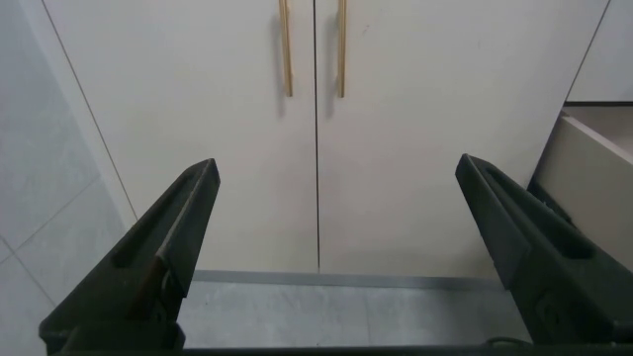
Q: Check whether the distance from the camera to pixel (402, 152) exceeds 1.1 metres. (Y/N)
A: N.
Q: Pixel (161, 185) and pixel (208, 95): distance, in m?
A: 0.233 metres.
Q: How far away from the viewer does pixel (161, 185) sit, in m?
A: 0.664 metres.
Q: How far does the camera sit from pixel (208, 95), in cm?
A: 55.1 centimetres.
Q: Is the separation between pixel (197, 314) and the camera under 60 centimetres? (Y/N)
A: N.
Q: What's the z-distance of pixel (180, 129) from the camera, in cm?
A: 59.1 centimetres.
